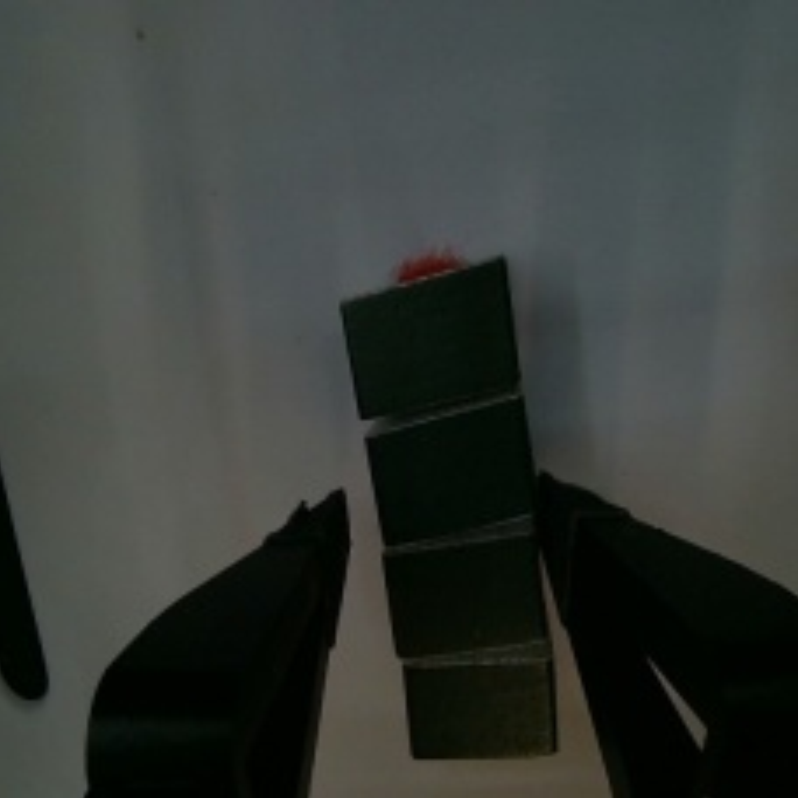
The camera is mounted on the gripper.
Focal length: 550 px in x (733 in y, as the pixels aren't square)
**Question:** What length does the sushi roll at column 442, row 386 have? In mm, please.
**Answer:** 36

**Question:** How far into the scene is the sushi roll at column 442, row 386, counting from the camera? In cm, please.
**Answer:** 12

